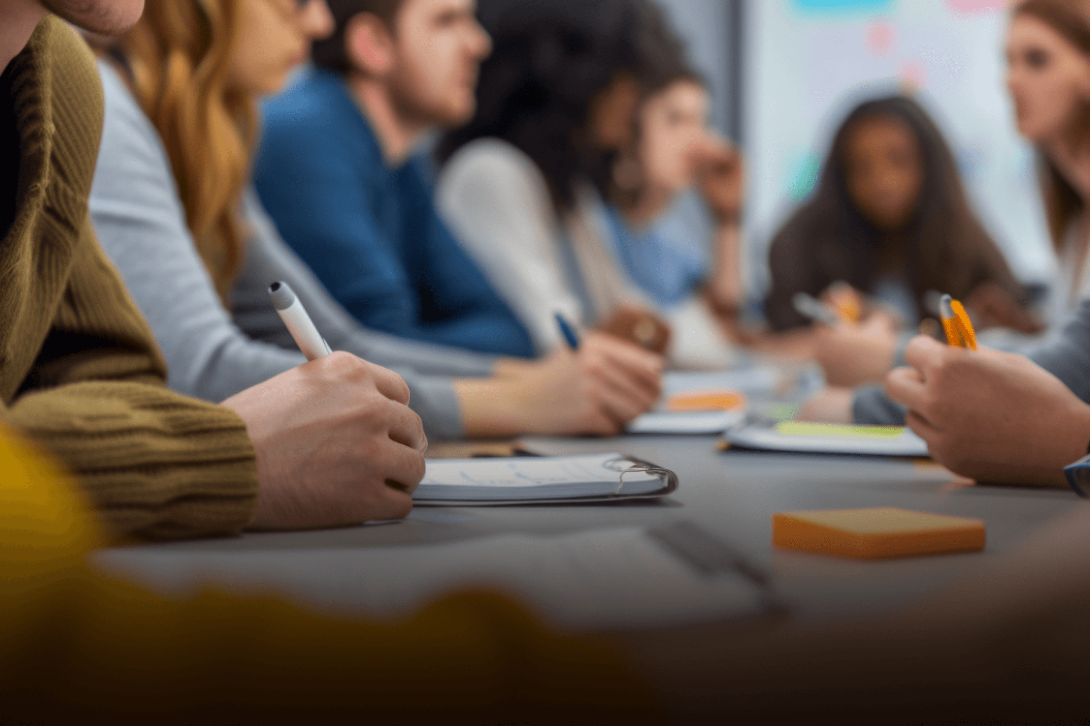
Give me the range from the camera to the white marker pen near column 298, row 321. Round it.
80 cm
